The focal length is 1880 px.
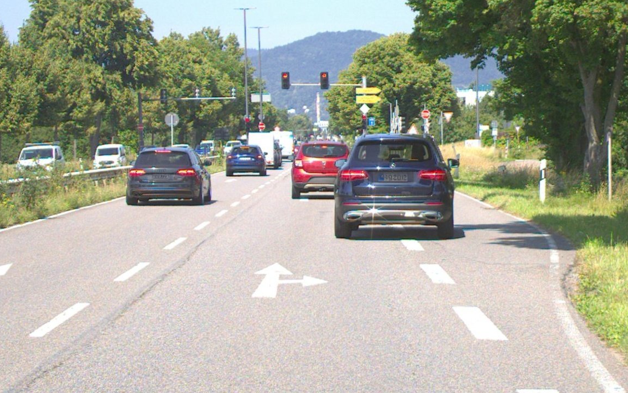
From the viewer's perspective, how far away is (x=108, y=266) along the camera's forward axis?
23055 mm

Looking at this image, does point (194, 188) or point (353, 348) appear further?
point (194, 188)

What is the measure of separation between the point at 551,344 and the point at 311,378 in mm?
2781

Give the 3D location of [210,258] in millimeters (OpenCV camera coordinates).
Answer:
(-1335, 795, 24258)

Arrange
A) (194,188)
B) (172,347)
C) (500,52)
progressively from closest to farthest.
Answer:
(172,347) → (194,188) → (500,52)

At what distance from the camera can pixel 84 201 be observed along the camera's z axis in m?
41.9

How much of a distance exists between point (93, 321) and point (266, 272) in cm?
618

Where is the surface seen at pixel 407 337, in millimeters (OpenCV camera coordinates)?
(740, 1108, 14796)

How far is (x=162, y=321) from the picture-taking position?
1609cm

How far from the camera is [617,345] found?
565 inches

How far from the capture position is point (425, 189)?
2789 centimetres

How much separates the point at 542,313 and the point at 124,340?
4411 mm

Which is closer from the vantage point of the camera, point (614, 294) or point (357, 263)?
point (614, 294)

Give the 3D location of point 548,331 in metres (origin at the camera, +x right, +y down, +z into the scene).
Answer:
(1.92, 1.10, 15.33)

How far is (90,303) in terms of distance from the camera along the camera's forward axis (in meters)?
17.9

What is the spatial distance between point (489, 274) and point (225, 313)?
5.95m

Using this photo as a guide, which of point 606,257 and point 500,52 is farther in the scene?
point 500,52

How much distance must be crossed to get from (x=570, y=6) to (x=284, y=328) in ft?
89.4

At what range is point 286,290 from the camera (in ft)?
63.4

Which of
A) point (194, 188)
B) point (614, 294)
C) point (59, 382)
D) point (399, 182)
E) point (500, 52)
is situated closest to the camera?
point (59, 382)

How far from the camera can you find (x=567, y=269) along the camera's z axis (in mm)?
22662

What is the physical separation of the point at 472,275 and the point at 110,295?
4850 millimetres

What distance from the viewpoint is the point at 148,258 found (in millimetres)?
24256
